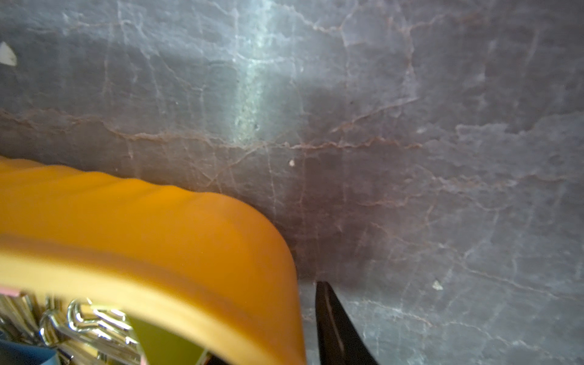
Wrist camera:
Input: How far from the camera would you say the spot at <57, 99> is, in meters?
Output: 0.091
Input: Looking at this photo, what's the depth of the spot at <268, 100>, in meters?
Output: 0.087
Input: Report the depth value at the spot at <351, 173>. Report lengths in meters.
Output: 0.093
